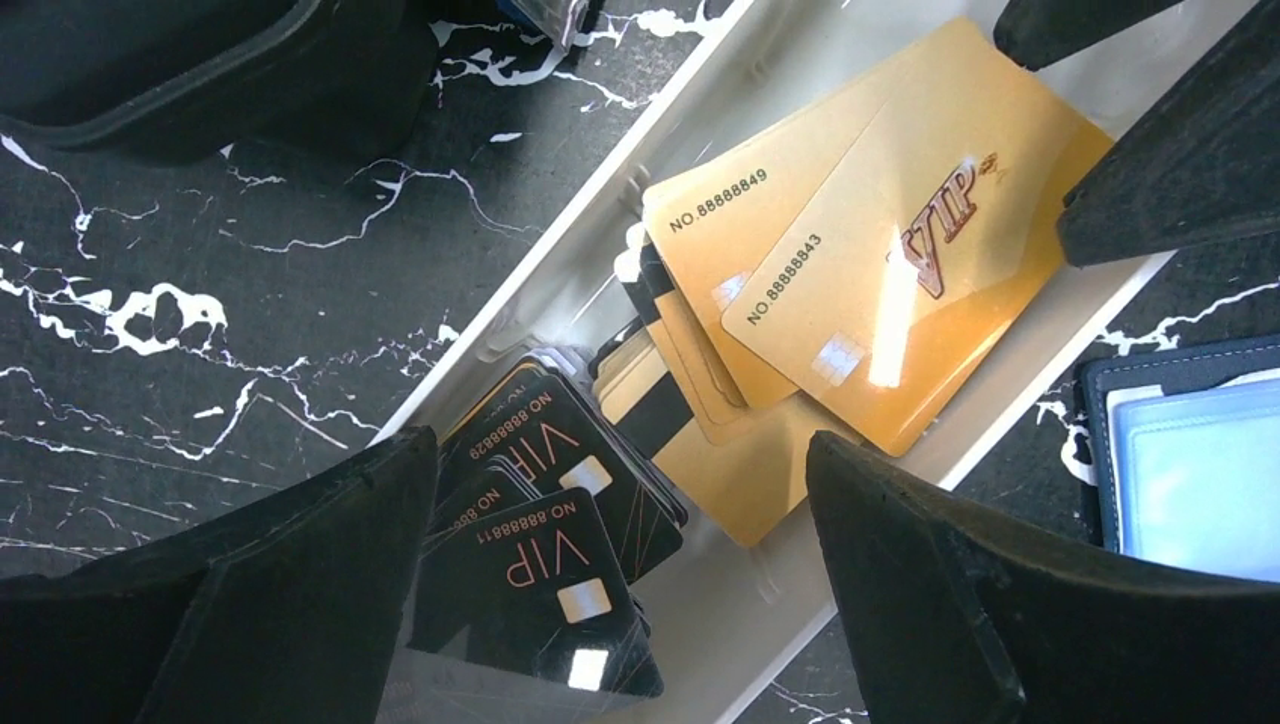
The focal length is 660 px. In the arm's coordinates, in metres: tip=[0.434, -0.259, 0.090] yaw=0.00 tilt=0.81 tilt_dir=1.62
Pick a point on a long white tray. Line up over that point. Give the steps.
Long white tray: at (740, 607)
Where the gripper would land: (620, 436)
Offset right in the image ≈ 0.030 m
Offset up in the image ≈ -0.042 m
Image right, in the arm's axes = (cos(yaw), sin(yaw)) = (cos(0.00), sin(0.00)) = (1.000, 0.000)
Image up, in the arm's axes = (-sin(yaw), cos(yaw)) = (0.000, 1.000)
Move = offset right × image right + offset up × image up = 0.030 × (1.000, 0.000) + (-0.042) × (0.000, 1.000) = (0.030, -0.042) m
New position = tip + move = (0.434, -0.259) + (0.030, -0.042) = (0.464, -0.301) m
Distance to move = √(0.030² + (-0.042)²) = 0.052 m
Already lined up (within 0.02 m)? 0.052 ≥ 0.02, so no
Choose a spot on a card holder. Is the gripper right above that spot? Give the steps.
Card holder: at (1179, 403)
Where the gripper would land: (620, 436)
Offset right in the image ≈ 0.169 m
Offset up in the image ≈ 0.004 m
Image right, in the arm's axes = (cos(yaw), sin(yaw)) = (cos(0.00), sin(0.00)) = (1.000, 0.000)
Image up, in the arm's axes = (-sin(yaw), cos(yaw)) = (0.000, 1.000)
Move = offset right × image right + offset up × image up = 0.169 × (1.000, 0.000) + 0.004 × (0.000, 1.000) = (0.169, 0.004) m
New position = tip + move = (0.434, -0.259) + (0.169, 0.004) = (0.603, -0.255) m
Distance to move = √(0.169² + 0.004²) = 0.169 m
Lined up (within 0.02 m)? 0.169 ≥ 0.02, so no
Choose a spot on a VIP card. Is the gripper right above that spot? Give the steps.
VIP card: at (913, 260)
Where the gripper would land: (620, 436)
Offset right in the image ≈ 0.067 m
Offset up in the image ≈ 0.043 m
Image right, in the arm's axes = (cos(yaw), sin(yaw)) = (cos(0.00), sin(0.00)) = (1.000, 0.000)
Image up, in the arm's axes = (-sin(yaw), cos(yaw)) = (0.000, 1.000)
Move = offset right × image right + offset up × image up = 0.067 × (1.000, 0.000) + 0.043 × (0.000, 1.000) = (0.067, 0.043) m
New position = tip + move = (0.434, -0.259) + (0.067, 0.043) = (0.501, -0.216) m
Distance to move = √(0.067² + 0.043²) = 0.080 m
Lined up (within 0.02 m)? 0.080 ≥ 0.02, so no
